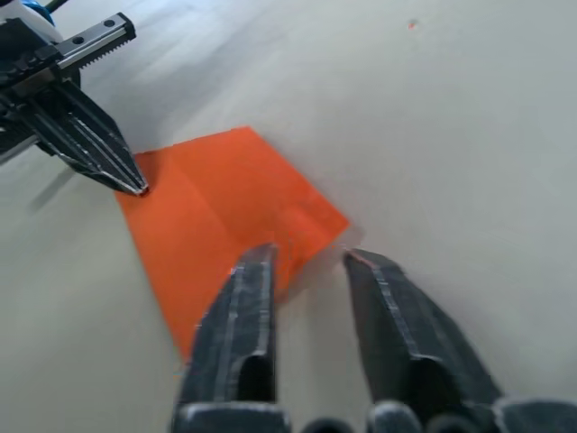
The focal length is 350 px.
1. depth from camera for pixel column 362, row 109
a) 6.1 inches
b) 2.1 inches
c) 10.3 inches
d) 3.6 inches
a
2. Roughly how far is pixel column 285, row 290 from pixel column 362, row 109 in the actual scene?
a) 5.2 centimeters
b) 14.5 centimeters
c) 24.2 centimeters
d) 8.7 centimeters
d
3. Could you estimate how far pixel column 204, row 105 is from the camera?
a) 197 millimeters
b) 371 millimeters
a
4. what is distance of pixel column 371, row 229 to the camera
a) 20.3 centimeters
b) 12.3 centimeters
b
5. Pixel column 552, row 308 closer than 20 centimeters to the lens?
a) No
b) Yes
b
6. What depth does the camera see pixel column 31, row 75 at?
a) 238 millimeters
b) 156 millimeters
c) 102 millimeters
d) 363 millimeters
b
